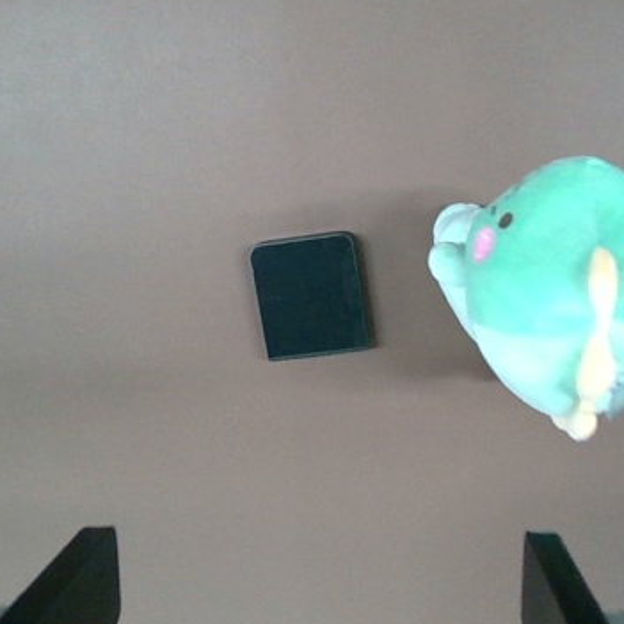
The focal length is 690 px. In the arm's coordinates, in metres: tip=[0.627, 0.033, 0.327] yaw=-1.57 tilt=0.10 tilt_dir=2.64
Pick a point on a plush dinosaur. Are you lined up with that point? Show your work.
Plush dinosaur: pixel (564, 278)
Where the gripper would land: (374, 289)
Offset right in the image ~ 0.088 m
Offset up in the image ~ 0.039 m
Image right, in the arm's axes = (cos(yaw), sin(yaw)) = (cos(-1.57), sin(-1.57)) = (0.001, -1.000)
Image up, in the arm's axes = (-sin(yaw), cos(yaw)) = (1.000, 0.001)
Move = offset right * image right + offset up * image up = 0.088 * (0.001, -1.000) + 0.039 * (1.000, 0.001) = (0.039, -0.088) m
Target = tip + move = (0.627, 0.033) + (0.039, -0.088) = (0.666, -0.055) m
Length of the move = sqrt(0.039**2 + (-0.088)**2) = 0.096 m
Lined up (within 0.02 m)? 0.096 >= 0.02, so no
